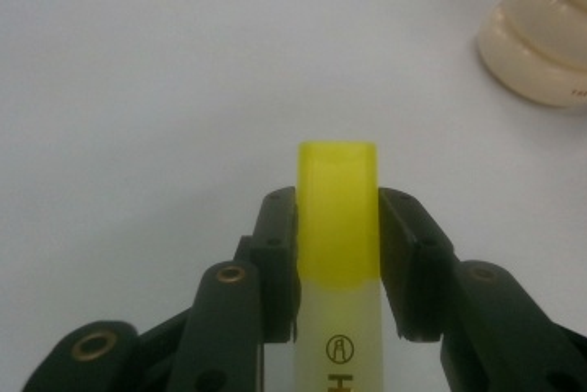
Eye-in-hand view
- Could you tell me the width of the yellow cap @ [338, 183] in metres? Leave out the unit.
= 0.021
- Compute the real length of the yellow cap @ [338, 183]. Use metres. Leave out the unit.
= 0.038
- The yellow highlighter @ [338, 356] is how far from the camera in metres? Leave out the unit.
= 0.083
- Depth of the yellow cap @ [338, 183] from the viewer in metres? Leave out the unit.
= 0.094
